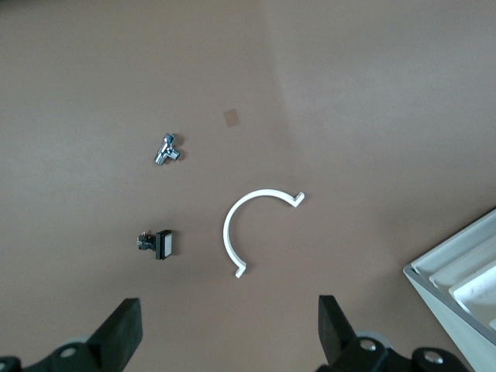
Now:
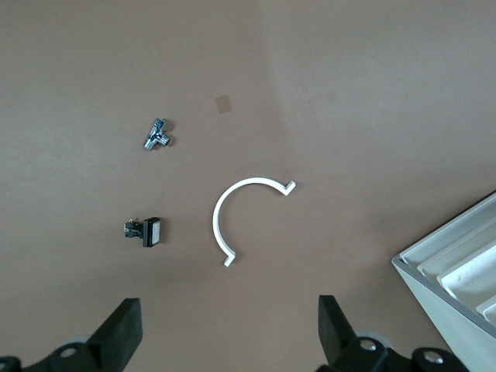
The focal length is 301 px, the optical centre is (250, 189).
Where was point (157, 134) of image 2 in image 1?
[167, 149]
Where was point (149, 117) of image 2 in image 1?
[160, 132]
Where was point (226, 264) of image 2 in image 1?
[237, 275]
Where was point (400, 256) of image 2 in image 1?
[411, 265]
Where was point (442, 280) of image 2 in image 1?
[455, 293]
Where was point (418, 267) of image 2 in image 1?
[430, 278]
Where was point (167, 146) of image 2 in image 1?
[177, 161]
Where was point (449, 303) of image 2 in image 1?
[462, 317]
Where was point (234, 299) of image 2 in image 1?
[245, 309]
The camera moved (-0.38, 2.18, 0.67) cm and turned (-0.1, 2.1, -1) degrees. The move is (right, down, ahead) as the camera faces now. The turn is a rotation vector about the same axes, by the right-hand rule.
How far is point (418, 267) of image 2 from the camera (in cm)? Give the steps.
Same point in image 1: (430, 278)
Lens distortion: small
Without the rotation = (430, 278) rotated by (0.1, -2.1, 1) degrees = (414, 279)
Disparity in y = 279 - 267 = 12 px
Pixels from centre = 279 - 189 = 90 px
Depth = (focal length · move down - pixels from centre · move ahead) / disparity = (301 · 2.18 - 90 · 0.67) / 12 = (656.18 - 60.3) / 12 = 595.88 / 12 = 49.7 cm
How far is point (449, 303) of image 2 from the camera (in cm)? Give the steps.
Same point in image 1: (462, 317)
Lens distortion: small
Without the rotation = (462, 317) rotated by (0.1, -2.1, 1) degrees = (444, 317)
Disparity in y = 317 - 303 = 14 px
Pixels from centre = 317 - 189 = 128 px
Depth = (focal length · move down - pixels from centre · move ahead) / disparity = (301 · 2.18 - 128 · 0.67) / 14 = (656.18 - 85.76) / 14 = 570.42 / 14 = 40.7 cm
